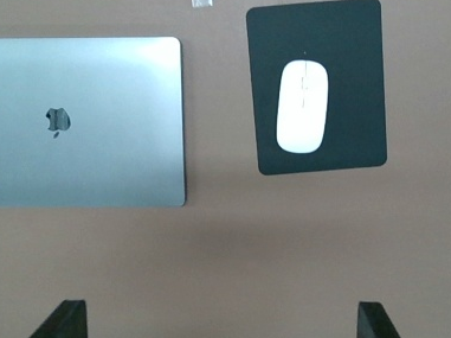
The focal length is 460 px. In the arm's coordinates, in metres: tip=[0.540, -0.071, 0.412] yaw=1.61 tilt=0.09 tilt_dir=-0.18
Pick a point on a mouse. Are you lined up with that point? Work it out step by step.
Mouse: pixel (302, 97)
Spot straight below the gripper: (250, 129)
Error right in the image ≈ 0.065 m
Error up in the image ≈ 0.038 m
Image right, in the arm's axes = (cos(yaw), sin(yaw)) = (cos(1.61), sin(1.61)) = (-0.039, 0.999)
Image up, in the arm's axes = (-sin(yaw), cos(yaw)) = (-0.999, -0.039)
Move = error right · image right + error up · image up = 0.065 · (-0.039, 0.999) + 0.038 · (-0.999, -0.039) = (-0.040, 0.063) m
Goal = tip + move = (0.540, -0.071) + (-0.040, 0.063) = (0.500, -0.008) m
Length of the move = √((-0.040)² + 0.063²) = 0.075 m
Lined up (within 0.02 m)? 0.075 ≥ 0.02, so no
